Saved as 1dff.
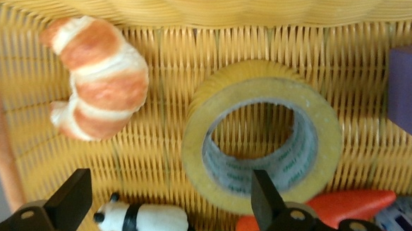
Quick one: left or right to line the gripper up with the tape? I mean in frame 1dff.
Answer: right
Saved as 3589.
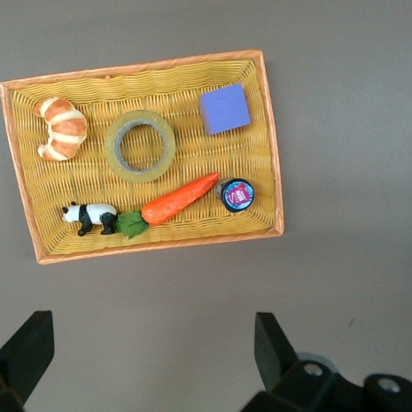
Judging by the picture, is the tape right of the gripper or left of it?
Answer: left
